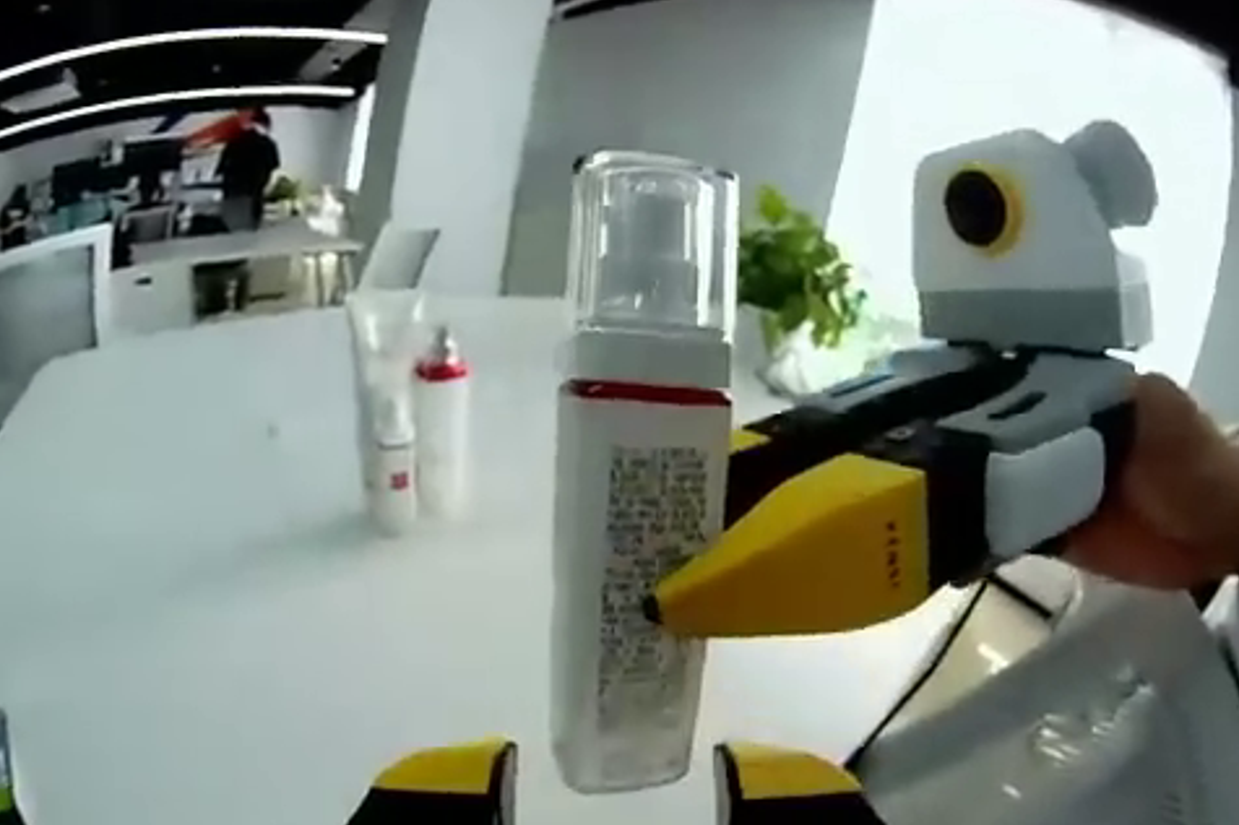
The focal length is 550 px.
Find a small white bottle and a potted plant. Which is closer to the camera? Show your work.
Small white bottle: at (652, 248), depth: about 7.9 cm
Potted plant: at (789, 269), depth: about 97.1 cm
Comparison: 7.9 < 97.1
Closer: small white bottle
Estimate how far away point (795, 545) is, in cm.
8.1
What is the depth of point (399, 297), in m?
0.356
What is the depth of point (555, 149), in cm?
310.2
